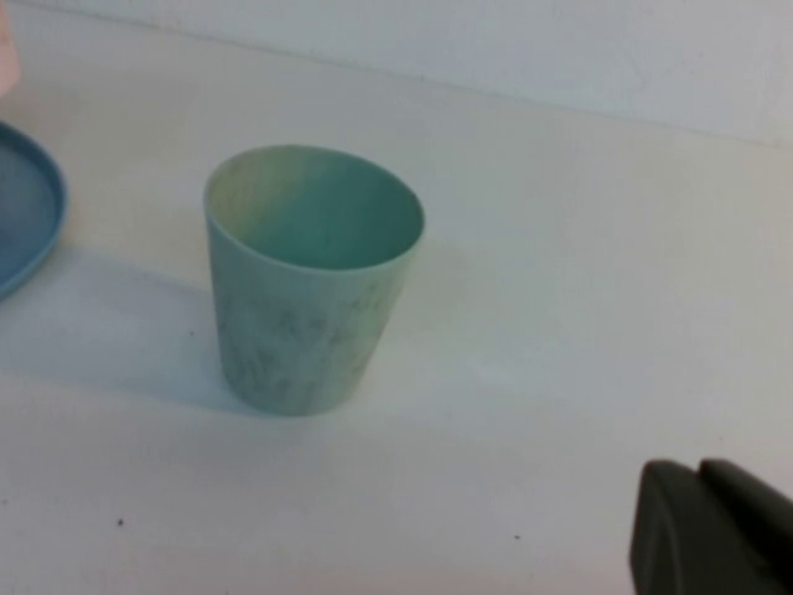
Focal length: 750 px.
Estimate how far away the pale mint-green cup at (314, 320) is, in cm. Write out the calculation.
Real size ≈ 10.2 cm
Opposite edges: (314, 148), (314, 413)
Size in the image = 413 - 148 = 265 px
Distance from the camera = focal length × real size / size in the image = 750 × 10.2 / 265 = 28.9 cm
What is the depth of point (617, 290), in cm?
40.0
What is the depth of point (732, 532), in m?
0.091
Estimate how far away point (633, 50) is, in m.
0.516
